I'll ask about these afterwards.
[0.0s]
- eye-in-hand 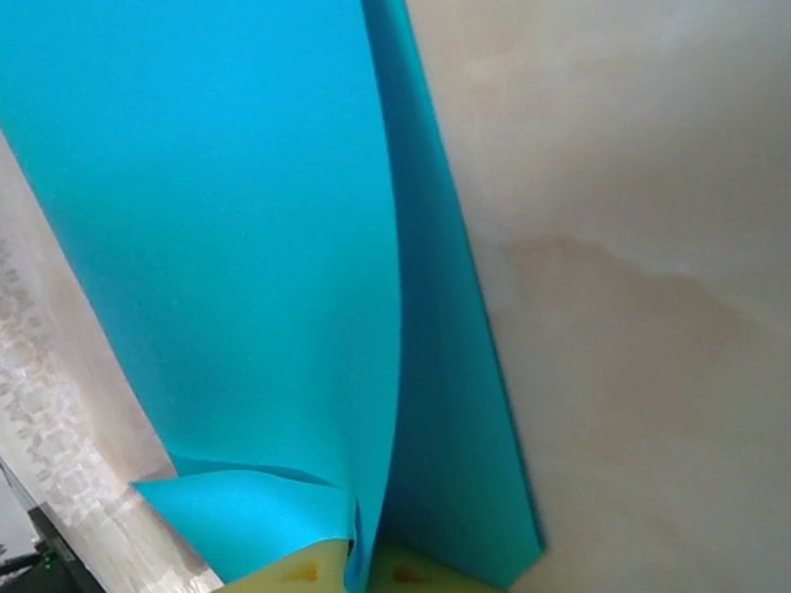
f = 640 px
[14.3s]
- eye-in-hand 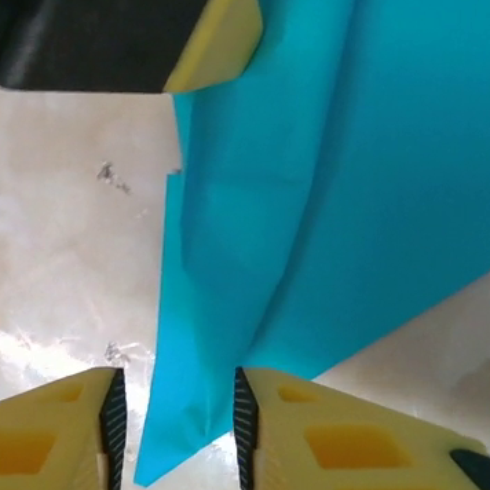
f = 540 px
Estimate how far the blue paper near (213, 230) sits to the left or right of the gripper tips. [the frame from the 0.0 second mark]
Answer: Around 2.1 centimetres left.
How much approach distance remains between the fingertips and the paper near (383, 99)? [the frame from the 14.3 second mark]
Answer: 7.2 centimetres forward.
